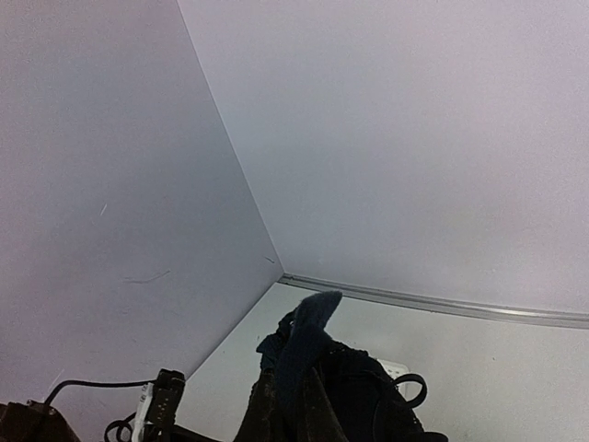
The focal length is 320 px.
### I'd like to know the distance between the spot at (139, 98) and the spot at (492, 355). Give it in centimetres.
90.2 cm

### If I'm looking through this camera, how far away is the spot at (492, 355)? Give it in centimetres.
49.1 cm

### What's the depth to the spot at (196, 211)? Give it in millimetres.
744 mm

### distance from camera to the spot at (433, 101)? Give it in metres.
0.476 m

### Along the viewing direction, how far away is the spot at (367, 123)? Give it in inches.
22.6 in

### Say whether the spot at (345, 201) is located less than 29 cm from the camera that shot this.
no

